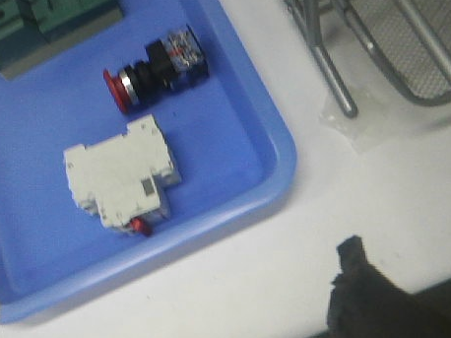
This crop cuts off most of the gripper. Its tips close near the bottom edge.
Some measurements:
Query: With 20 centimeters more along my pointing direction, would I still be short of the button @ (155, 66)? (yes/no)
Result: yes
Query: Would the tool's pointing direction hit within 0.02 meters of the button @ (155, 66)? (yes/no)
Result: no
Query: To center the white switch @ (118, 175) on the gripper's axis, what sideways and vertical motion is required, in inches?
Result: 1.1 inches left, 1.3 inches down
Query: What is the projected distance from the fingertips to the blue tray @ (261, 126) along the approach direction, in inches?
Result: 9.1 inches
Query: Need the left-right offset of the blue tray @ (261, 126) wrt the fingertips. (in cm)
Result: 7.1 centimeters right
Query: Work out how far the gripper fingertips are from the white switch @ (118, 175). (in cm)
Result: 22.4 centimeters
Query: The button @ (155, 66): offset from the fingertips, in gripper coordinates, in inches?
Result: 0.1 inches left, 1.4 inches up, 10.7 inches forward
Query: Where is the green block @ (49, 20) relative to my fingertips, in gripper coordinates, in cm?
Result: 8.4 centimeters left, 6.6 centimeters up, 31.1 centimeters forward
